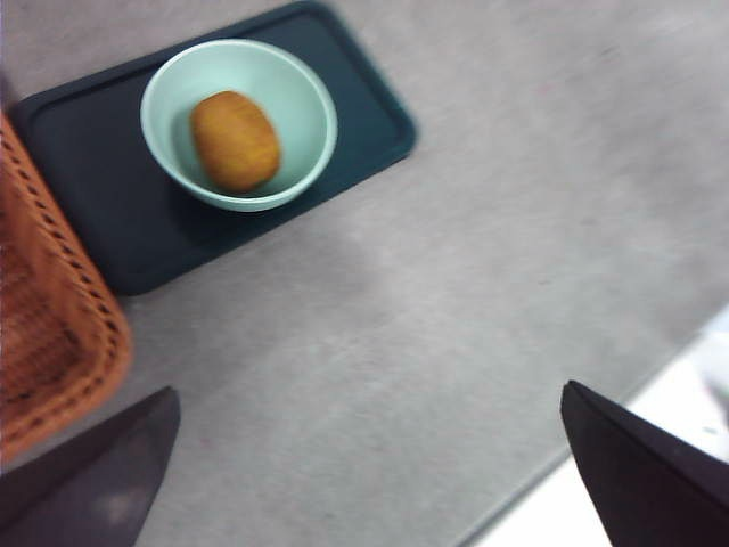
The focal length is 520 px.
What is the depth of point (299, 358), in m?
0.359
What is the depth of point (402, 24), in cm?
47.2
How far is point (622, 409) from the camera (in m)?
0.105
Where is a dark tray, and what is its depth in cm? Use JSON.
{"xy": [145, 233], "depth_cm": 36.1}
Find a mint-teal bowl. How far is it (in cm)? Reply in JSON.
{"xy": [254, 68], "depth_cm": 37.6}
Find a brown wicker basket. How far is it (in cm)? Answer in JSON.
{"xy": [64, 331], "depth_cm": 31.8}
